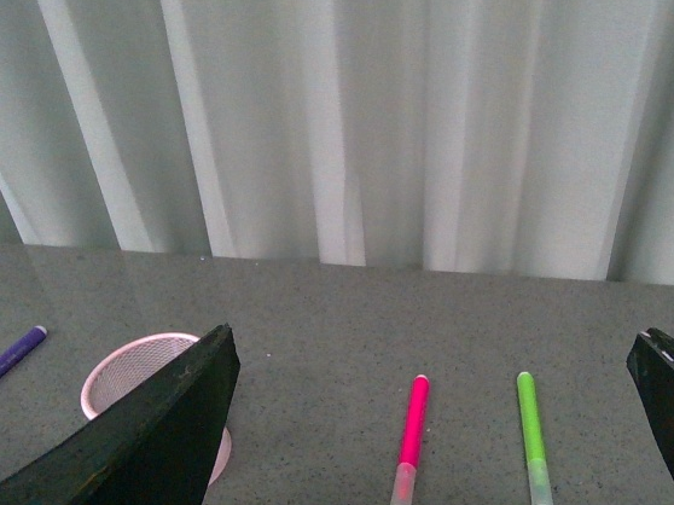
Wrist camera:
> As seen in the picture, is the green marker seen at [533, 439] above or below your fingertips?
In the picture, the green marker seen at [533, 439] is below the fingertips.
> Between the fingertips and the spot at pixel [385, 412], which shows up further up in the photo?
In the photo, the fingertips appear further up.
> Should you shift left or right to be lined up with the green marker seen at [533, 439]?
My answer: right.
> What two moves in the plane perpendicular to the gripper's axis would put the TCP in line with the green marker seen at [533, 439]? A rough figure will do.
Go 5 inches right and 11 inches down.
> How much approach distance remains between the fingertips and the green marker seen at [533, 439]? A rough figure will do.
That'd be 7 inches.
